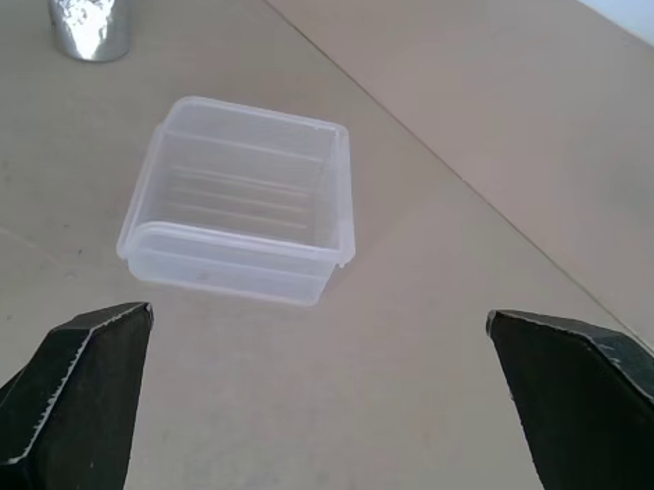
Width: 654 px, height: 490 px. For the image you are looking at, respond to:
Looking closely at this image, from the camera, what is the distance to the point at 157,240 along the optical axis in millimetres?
267

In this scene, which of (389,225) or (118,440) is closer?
(118,440)

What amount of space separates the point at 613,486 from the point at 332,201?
0.861ft

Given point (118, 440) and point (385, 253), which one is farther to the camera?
point (385, 253)

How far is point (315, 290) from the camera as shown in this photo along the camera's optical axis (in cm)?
29.8

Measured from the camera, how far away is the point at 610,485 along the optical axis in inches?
2.89

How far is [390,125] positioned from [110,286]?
25.7 centimetres

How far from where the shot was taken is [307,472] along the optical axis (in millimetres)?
238

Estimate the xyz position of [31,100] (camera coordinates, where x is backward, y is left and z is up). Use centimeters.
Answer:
(-34.7, 19.5, 9.6)

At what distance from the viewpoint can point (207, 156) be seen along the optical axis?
0.346 metres

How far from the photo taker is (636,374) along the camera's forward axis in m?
0.072

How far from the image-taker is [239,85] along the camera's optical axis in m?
0.420

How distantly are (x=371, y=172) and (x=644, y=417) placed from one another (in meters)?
0.329

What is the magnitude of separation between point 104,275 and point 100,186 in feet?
0.217

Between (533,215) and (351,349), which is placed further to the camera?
(533,215)

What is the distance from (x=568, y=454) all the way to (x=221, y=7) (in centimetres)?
49.3

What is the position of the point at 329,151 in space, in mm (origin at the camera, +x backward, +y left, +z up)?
(-360, -1, 60)

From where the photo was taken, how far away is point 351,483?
0.240 metres

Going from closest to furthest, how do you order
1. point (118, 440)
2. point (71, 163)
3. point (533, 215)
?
point (118, 440), point (71, 163), point (533, 215)

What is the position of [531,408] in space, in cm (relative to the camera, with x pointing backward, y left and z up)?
(-9.3, -3.4, -2.7)

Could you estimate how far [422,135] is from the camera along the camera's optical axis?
1.439 feet

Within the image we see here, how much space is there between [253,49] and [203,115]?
15.4 cm

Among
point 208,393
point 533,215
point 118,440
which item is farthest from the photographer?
point 533,215
